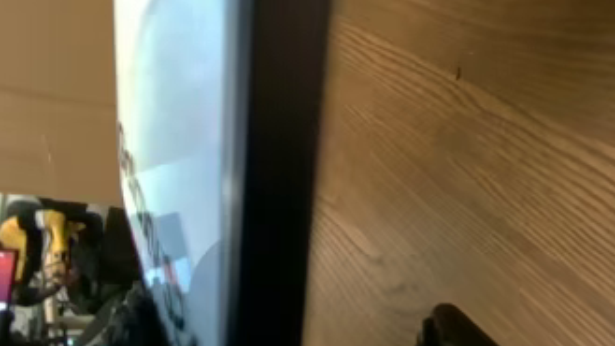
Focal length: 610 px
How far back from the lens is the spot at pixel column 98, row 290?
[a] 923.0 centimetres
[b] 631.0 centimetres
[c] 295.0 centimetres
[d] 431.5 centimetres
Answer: c
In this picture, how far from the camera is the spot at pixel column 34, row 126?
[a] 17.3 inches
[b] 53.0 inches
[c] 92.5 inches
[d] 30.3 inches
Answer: d
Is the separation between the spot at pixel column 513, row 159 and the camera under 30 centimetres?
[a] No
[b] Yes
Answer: a
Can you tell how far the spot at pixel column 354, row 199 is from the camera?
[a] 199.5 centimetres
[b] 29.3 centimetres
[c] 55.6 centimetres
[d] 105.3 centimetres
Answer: c
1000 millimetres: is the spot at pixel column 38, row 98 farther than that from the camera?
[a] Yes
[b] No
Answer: b
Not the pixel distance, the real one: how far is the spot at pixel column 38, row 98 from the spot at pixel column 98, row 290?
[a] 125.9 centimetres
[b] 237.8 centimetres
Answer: b
